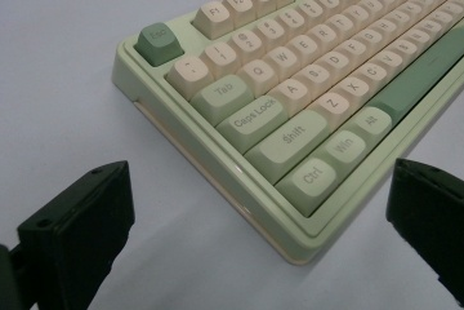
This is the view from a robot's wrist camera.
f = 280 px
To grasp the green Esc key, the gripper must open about 0.8 in.
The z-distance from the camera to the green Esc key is 5.4 in.
